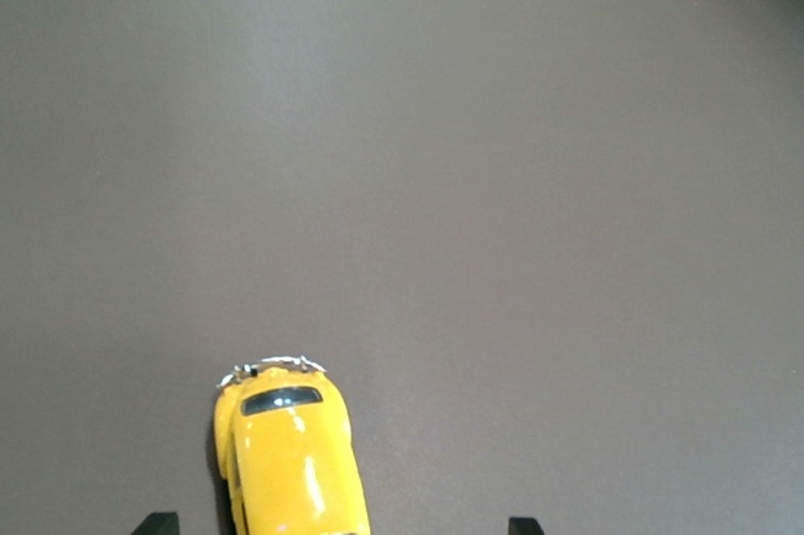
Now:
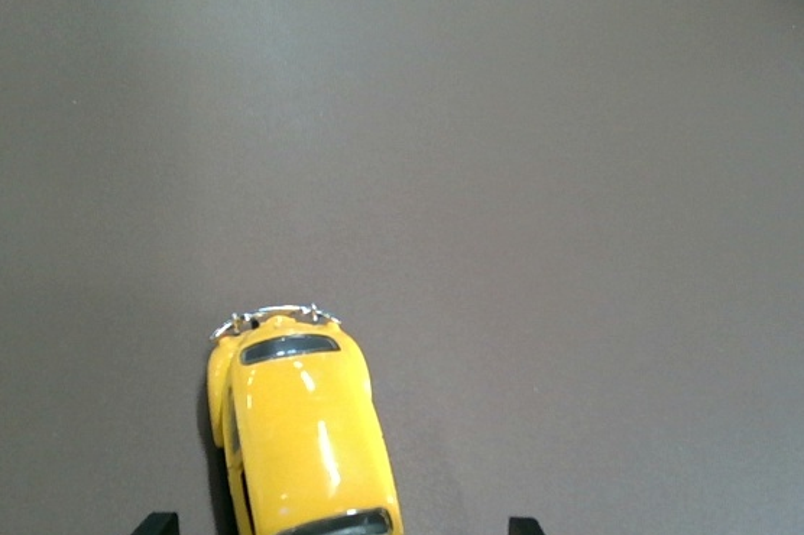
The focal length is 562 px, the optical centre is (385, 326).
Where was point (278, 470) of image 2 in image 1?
[271, 502]
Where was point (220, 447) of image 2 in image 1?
[225, 480]
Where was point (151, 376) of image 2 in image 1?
[167, 418]
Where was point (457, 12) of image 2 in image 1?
[438, 70]
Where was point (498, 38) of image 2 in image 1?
[474, 94]
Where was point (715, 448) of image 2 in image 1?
[652, 474]
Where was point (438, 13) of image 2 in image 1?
[421, 72]
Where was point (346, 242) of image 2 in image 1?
[333, 294]
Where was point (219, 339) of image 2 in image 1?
[223, 388]
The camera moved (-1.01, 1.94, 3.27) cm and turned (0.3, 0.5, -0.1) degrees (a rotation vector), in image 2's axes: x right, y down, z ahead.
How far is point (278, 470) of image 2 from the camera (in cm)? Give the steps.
Same point in image 1: (271, 502)
Lens distortion: small
Corrected for the turn = (271, 502) rotated by (-0.3, -0.5, 0.1) degrees = (265, 505)
Disparity in y = 505 − 470 = 35 px
Pixels from centre = 505 − 326 = 179 px
Depth = (focal length × move down − pixels from centre × move ahead) ÷ disparity = (562 × 1.94 − 179 × 3.27) ÷ 35 = (1090.28 − 585.33) ÷ 35 = 504.95 ÷ 35 = 14.4 cm
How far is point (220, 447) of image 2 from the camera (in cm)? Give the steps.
Same point in image 1: (225, 480)
Lens distortion: small
Corrected for the turn = (225, 480) rotated by (-0.3, -0.5, 0.1) degrees = (219, 483)
Disparity in y = 483 − 447 = 36 px
Pixels from centre = 483 − 326 = 157 px
Depth = (focal length × move down − pixels from centre × move ahead) ÷ disparity = (562 × 1.94 − 157 × 3.27) ÷ 36 = (1090.28 − 513.39) ÷ 36 = 576.89 ÷ 36 = 16.0 cm
